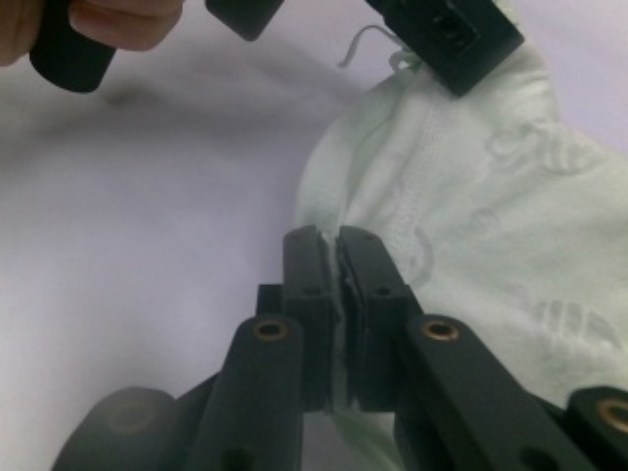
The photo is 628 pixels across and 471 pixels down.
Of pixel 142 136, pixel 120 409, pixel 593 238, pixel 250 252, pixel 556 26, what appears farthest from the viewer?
pixel 556 26

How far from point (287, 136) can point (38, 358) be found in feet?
0.36

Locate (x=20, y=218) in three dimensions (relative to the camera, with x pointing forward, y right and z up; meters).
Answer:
(0.140, -0.101, 0.006)

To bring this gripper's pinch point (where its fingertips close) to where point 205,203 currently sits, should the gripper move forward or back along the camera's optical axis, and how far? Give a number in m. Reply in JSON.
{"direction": "forward", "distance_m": 0.034}

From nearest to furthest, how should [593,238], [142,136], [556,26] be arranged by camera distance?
[593,238], [142,136], [556,26]

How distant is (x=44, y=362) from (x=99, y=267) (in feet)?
0.10

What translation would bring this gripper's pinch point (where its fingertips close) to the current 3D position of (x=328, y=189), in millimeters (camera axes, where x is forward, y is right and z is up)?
(6, 2, 19)

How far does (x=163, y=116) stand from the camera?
0.17m

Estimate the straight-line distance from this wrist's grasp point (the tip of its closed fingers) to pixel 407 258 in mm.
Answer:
22

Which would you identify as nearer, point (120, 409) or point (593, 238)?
point (120, 409)

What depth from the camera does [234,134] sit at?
0.16 metres

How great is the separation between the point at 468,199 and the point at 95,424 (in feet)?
0.32

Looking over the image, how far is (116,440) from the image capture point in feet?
0.16

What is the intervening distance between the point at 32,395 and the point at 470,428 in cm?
11.5

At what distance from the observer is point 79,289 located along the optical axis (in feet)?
0.42

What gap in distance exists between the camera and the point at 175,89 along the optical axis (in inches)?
6.93

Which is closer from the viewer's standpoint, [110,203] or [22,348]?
[22,348]

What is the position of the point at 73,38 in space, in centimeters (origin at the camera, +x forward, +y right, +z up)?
(13.3, -7.8, 6.4)

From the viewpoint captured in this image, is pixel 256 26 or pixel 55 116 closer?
pixel 256 26

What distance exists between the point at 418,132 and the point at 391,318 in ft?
0.22

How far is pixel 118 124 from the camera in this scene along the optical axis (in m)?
0.17

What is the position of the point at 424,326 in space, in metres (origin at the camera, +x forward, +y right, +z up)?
(0.071, 0.018, -0.015)

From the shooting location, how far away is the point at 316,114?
0.17 meters

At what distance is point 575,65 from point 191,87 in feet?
0.55

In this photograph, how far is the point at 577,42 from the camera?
0.656 ft

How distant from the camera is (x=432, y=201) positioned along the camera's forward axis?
0.384 ft

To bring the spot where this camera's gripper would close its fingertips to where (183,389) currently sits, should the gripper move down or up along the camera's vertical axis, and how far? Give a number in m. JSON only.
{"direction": "down", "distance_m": 0.036}
